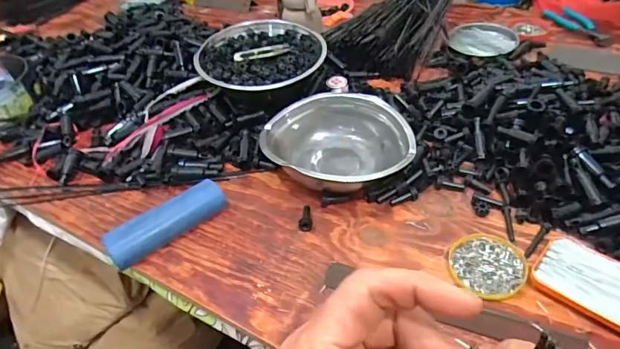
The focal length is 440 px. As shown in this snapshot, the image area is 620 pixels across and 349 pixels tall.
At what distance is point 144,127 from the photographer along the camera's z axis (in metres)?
0.730

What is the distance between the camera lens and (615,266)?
478mm

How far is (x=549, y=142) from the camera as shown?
60.0 cm

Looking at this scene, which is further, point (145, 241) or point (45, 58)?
point (45, 58)

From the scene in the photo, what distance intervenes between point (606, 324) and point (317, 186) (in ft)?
1.199

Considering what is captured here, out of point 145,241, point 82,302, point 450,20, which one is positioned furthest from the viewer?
point 450,20

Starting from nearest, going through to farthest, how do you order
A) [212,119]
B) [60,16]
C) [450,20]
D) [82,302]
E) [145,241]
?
[145,241] < [212,119] < [82,302] < [450,20] < [60,16]

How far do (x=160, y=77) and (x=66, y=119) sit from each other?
178 millimetres

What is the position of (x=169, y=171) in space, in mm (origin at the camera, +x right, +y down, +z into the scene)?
(-214, -5, 669)

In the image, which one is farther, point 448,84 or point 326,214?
point 448,84

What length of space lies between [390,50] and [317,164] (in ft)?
0.991

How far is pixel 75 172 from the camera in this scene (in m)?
0.711

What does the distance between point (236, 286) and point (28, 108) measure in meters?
0.599

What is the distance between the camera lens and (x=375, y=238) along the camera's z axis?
22.34 inches

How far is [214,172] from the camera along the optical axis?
677mm

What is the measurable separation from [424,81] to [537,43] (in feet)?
0.876

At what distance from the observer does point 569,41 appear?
34.71 inches

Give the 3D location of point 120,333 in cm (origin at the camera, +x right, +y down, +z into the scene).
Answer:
(-41.5, 34.9, 96.4)

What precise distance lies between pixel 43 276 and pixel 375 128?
0.739 m

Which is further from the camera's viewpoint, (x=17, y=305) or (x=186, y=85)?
(x=17, y=305)

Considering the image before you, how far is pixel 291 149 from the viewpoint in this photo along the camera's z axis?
2.289 ft

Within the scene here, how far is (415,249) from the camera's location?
1.795 feet

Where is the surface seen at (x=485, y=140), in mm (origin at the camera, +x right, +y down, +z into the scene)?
(253, -49, 638)
